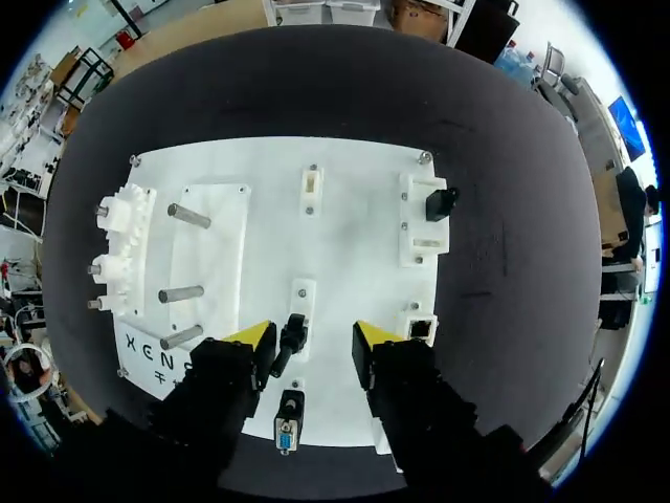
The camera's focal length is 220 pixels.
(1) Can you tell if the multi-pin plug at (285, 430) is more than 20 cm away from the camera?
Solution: nope
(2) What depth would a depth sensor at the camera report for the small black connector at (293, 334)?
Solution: 11 cm
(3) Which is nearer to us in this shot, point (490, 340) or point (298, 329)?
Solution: point (298, 329)
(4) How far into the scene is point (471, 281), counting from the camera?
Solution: 15 cm
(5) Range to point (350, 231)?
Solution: 15 cm
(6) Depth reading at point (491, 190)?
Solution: 16 cm
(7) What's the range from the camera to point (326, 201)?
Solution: 15 cm
